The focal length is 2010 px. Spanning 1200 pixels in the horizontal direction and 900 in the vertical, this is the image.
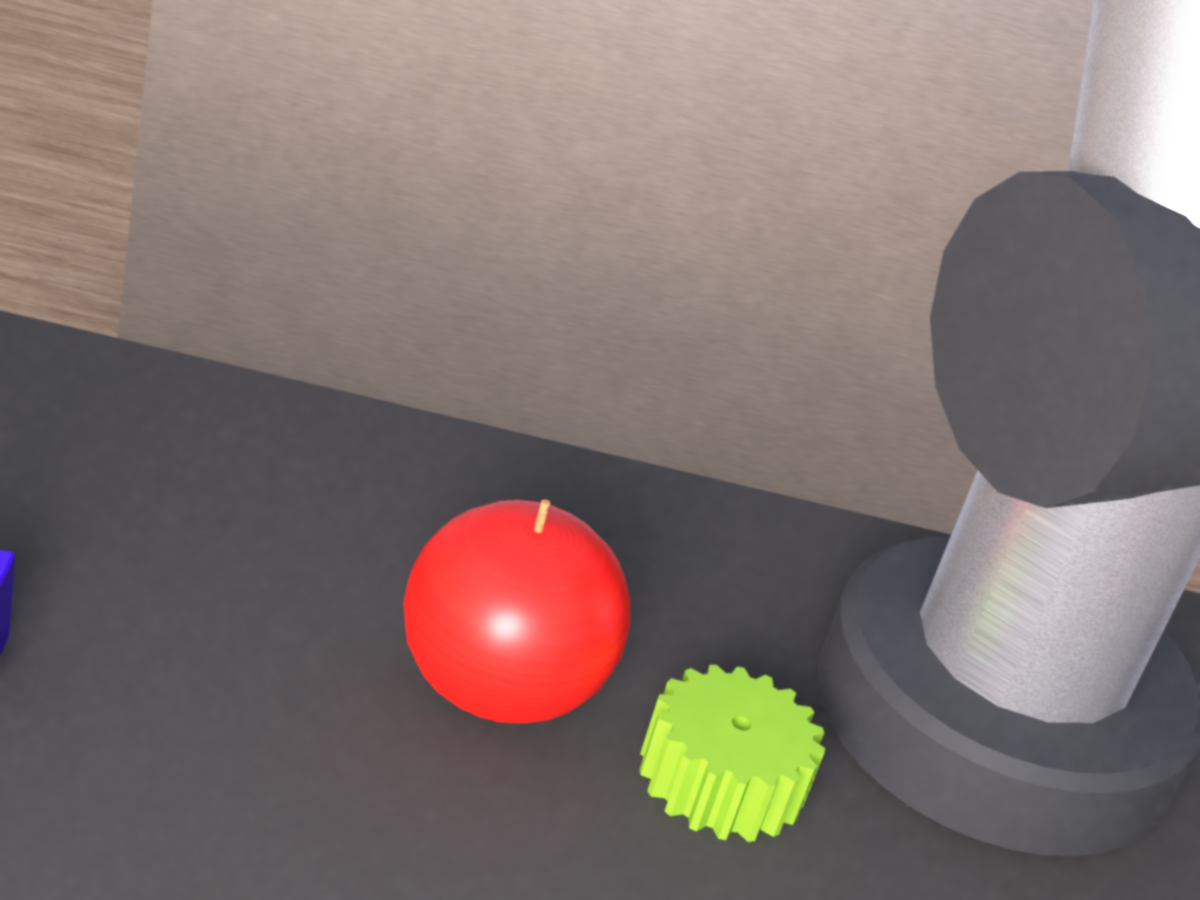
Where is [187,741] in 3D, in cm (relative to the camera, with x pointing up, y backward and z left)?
(-8.3, -57.2, 11.7)

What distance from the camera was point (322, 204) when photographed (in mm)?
1774

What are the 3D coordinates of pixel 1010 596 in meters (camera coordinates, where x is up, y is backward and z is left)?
(-0.043, -0.595, -0.122)

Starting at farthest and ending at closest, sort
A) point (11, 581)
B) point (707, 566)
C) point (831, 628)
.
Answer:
point (707, 566) → point (831, 628) → point (11, 581)

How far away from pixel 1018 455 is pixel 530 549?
14.1 cm

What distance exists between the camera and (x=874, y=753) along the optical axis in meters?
0.616

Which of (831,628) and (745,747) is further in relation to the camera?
(831,628)

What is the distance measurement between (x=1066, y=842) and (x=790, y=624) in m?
0.121

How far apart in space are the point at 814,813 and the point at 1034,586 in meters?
0.095

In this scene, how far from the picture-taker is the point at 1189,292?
1.695 feet

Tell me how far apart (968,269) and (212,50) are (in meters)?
1.244

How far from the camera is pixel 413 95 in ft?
5.609

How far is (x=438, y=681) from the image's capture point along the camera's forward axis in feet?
1.922

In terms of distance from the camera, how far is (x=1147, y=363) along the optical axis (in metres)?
0.511

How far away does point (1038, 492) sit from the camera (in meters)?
0.552

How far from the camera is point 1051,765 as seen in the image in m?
0.593

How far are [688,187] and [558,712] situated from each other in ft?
3.901

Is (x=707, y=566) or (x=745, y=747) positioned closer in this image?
(x=745, y=747)

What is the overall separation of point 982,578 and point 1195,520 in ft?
0.213

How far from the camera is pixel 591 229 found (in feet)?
5.793

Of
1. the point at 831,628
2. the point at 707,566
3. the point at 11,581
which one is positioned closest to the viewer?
the point at 11,581

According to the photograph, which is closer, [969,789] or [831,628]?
[969,789]

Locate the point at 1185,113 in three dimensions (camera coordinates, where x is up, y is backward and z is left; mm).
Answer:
(88, -523, -153)
